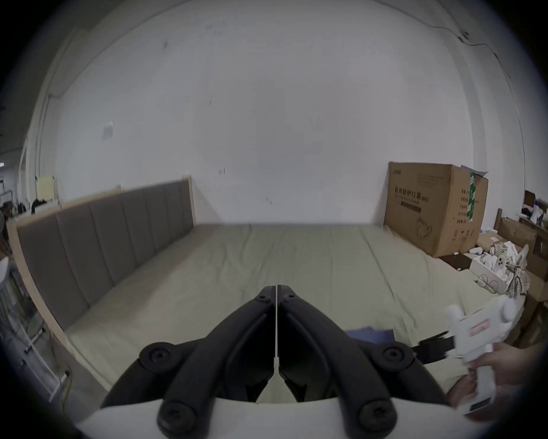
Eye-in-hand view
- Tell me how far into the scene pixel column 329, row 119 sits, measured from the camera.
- Roughly 39.7in
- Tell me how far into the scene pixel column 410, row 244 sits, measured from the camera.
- Roughly 31.0in
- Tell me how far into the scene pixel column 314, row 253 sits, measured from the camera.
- Roughly 30.3in
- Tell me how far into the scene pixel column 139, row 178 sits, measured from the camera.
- Roughly 45.8in
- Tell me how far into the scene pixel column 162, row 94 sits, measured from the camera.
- Roughly 37.6in
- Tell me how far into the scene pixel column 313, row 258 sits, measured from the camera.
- Roughly 28.4in
